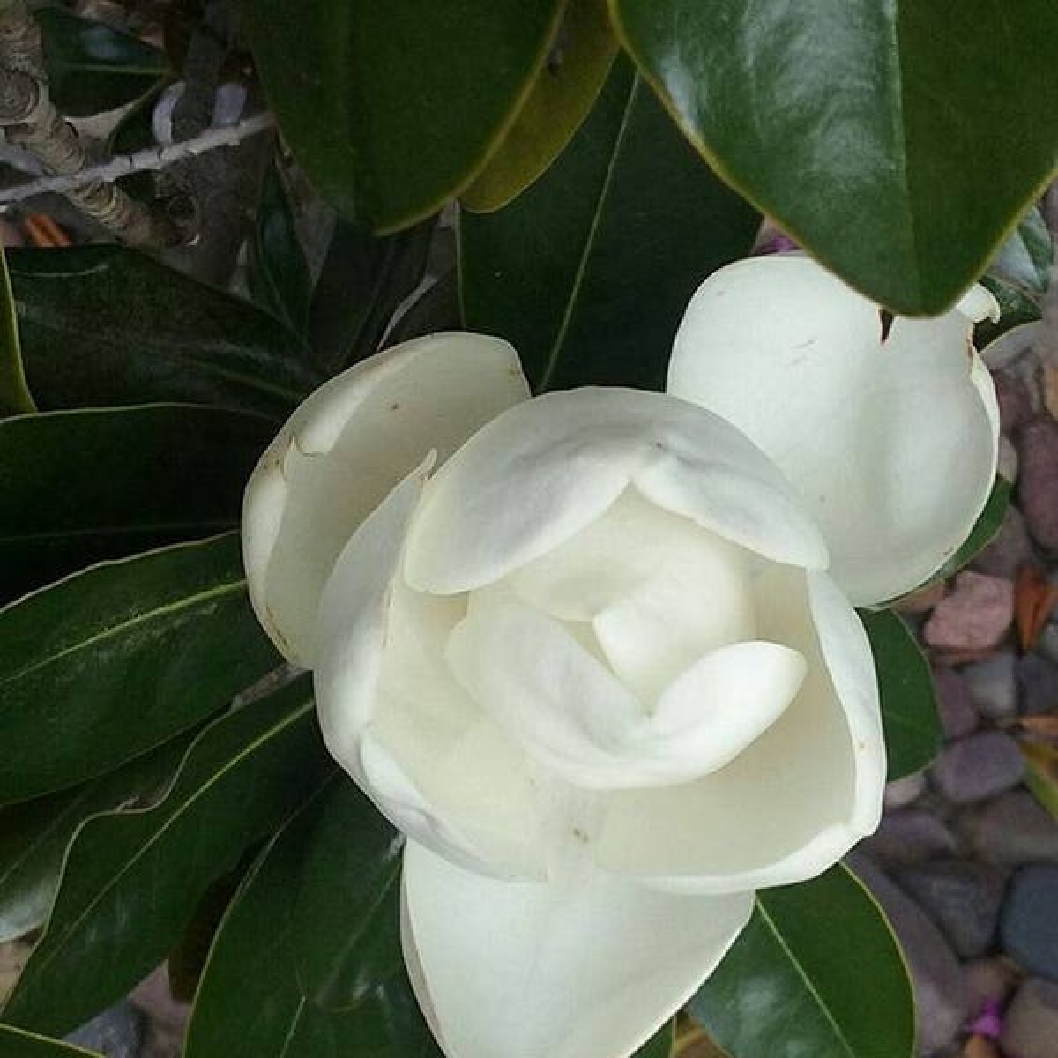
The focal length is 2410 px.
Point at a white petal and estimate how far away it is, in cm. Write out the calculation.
Position in the image: (588, 476)
Edges: (425, 501), (774, 469)
Size in pixels = √((774 - 425)² + (501 - 469)²) = 350 px
Physical size ≈ 7.9 cm
Depth = focal length · physical size / size in pixels = 2410 · 7.9 / 350 = 54.4 cm
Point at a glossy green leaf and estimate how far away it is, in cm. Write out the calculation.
Position in the image: (602, 247)
Edges: (524, 364), (679, 138)
Size in pixels = √((679 - 524)² + (364 - 138)²) = 274 px
Physical size ≈ 7.5 cm
Depth = focal length · physical size / size in pixels = 2410 · 7.5 / 274 = 66.0 cm
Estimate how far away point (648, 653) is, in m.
0.557
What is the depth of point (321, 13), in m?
0.554
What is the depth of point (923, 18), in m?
0.504
